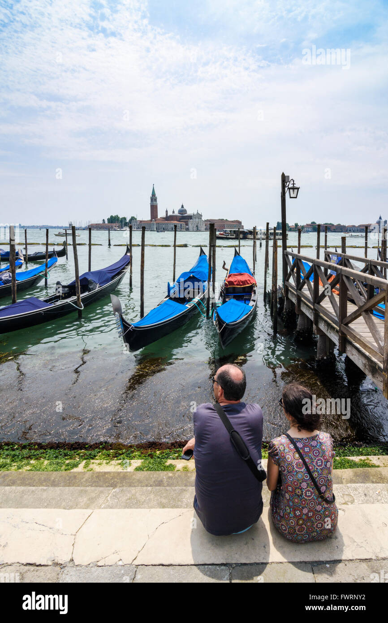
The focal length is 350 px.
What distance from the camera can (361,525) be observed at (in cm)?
234

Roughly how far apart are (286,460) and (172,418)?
3.93 metres

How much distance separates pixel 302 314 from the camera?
32.9ft

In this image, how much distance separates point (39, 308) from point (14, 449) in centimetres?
723

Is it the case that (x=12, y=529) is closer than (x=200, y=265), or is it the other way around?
(x=12, y=529)

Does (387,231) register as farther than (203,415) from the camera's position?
Yes

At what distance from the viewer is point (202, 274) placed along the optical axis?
15273mm

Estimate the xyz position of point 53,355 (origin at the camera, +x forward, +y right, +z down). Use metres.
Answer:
(9.11, -3.65, 1.13)

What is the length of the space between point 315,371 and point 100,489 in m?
5.80

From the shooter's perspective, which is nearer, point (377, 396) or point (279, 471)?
point (279, 471)

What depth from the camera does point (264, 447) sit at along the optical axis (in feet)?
15.0

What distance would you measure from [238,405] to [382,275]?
7079mm

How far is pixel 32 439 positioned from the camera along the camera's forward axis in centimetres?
517

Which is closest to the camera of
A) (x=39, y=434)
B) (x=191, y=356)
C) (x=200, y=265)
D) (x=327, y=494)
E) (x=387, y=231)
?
(x=327, y=494)

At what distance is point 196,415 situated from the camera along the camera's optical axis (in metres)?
2.23

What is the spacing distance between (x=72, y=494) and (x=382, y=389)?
11.4 feet

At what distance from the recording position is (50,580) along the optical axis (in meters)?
1.99

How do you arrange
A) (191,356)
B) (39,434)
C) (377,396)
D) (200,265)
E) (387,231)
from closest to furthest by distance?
(39,434), (377,396), (191,356), (387,231), (200,265)

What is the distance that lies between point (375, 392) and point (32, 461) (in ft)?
19.1

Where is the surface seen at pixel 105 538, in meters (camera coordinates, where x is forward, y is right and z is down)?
(2.29, -0.57, 1.48)

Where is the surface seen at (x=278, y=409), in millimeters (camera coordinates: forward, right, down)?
(6109, 1460, 1702)

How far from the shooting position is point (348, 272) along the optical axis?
203 inches

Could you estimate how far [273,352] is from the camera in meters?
9.24
